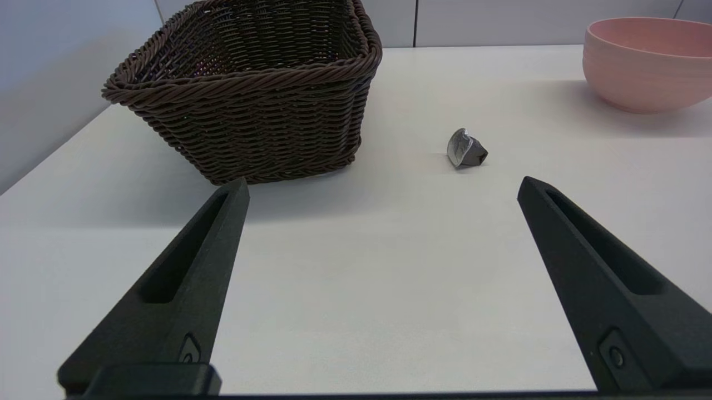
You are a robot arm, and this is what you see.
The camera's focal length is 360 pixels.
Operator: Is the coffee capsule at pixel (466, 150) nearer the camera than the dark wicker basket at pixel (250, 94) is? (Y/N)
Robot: N
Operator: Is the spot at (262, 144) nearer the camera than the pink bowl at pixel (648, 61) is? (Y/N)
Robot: Y
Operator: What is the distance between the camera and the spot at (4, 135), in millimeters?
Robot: It's 338 millimeters away.
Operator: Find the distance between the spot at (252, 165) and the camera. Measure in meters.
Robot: About 0.298 meters.
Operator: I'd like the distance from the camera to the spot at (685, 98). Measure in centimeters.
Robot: It's 35.2 centimeters away.
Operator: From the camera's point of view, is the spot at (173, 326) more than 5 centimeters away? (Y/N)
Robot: Y
